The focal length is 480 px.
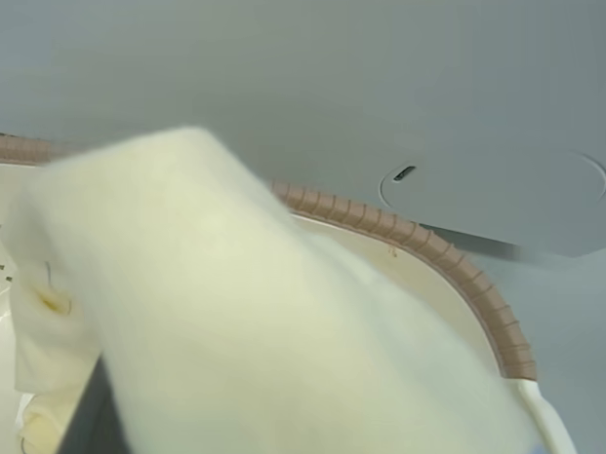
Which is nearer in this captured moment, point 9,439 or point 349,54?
point 349,54

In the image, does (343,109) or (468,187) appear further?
(468,187)

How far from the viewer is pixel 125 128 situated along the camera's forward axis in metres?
0.265

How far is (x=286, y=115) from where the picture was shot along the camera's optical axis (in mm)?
240

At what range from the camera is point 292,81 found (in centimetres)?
21.7

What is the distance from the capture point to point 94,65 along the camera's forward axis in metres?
0.215

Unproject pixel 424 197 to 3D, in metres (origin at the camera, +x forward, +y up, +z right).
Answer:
(0.298, 0.017, 0.065)

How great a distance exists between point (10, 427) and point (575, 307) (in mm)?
434

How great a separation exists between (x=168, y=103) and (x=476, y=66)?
0.447 feet

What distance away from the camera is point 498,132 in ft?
0.775

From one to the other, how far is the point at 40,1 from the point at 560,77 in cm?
20.5

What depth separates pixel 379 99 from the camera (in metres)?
0.224

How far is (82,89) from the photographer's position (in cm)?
23.4

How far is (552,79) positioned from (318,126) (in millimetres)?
93

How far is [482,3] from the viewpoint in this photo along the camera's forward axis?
17.5 centimetres

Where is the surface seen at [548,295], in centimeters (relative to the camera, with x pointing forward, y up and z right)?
(44.7, -5.5, 19.1)

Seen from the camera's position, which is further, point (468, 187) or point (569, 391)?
point (569, 391)

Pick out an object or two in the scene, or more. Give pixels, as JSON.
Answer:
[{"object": "clothes", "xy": [255, 349]}]
